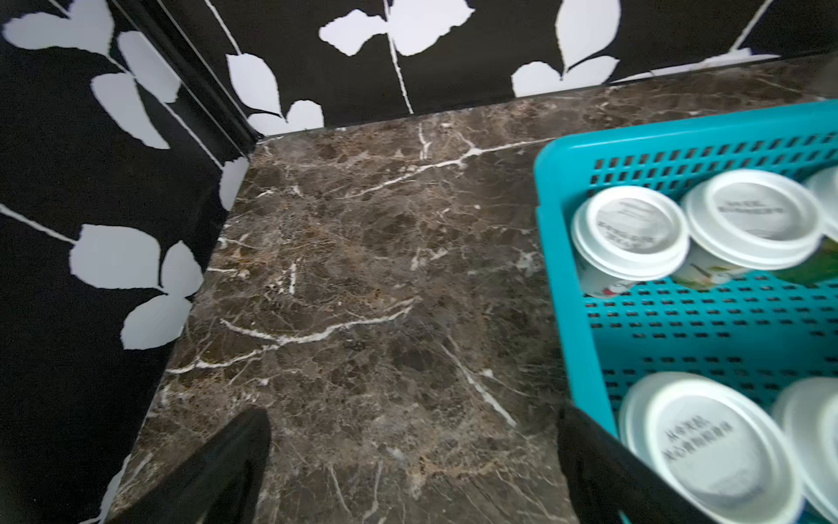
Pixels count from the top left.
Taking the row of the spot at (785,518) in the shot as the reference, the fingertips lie above it.
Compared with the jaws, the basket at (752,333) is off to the right.
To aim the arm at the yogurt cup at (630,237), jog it 16 cm right and 0 cm up.
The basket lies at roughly 23 cm from the camera.
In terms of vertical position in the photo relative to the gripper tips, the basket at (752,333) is further up.
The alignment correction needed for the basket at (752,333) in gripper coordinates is 27 cm right and 7 cm down.
